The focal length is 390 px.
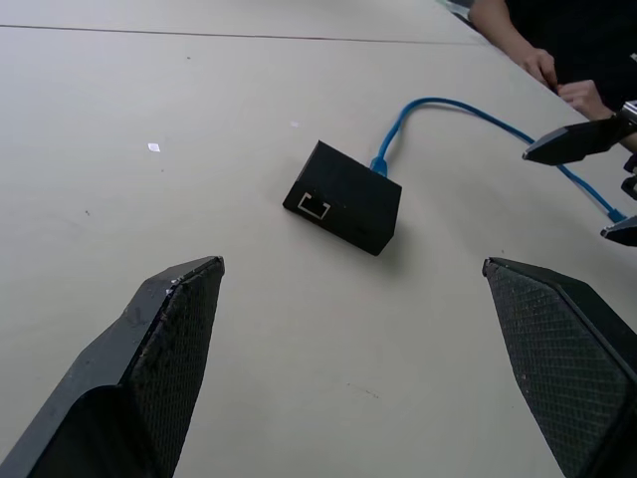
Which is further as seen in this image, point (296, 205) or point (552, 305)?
point (296, 205)

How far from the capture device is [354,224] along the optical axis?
0.213 m

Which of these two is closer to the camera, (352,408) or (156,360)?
(156,360)

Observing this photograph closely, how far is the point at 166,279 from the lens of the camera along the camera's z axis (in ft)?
0.261

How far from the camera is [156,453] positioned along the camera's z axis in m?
0.065

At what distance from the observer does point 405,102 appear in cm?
36.9

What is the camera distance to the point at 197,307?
3.27 inches

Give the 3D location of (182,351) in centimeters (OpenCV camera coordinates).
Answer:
(-2.6, 2.1, 7.5)

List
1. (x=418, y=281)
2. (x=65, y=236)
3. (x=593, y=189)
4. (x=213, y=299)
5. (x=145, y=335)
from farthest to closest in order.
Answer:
1. (x=593, y=189)
2. (x=418, y=281)
3. (x=65, y=236)
4. (x=213, y=299)
5. (x=145, y=335)

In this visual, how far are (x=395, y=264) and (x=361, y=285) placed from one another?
0.030m

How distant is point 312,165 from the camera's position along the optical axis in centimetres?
21.7

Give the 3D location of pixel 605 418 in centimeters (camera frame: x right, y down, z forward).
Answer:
(4.5, 2.8, 6.0)

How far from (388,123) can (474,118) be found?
0.458ft

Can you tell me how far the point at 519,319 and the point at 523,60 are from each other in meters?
0.785

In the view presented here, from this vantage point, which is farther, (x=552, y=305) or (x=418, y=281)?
(x=418, y=281)

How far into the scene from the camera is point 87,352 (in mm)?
65

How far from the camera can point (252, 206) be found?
216mm

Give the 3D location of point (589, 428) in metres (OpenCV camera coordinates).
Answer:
(0.044, 0.030, 0.063)

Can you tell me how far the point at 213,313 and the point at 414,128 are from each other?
288mm

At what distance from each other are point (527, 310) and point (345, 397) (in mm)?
101

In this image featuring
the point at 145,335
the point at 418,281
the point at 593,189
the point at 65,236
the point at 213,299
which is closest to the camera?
the point at 145,335

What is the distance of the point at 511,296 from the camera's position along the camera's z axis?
8.9cm
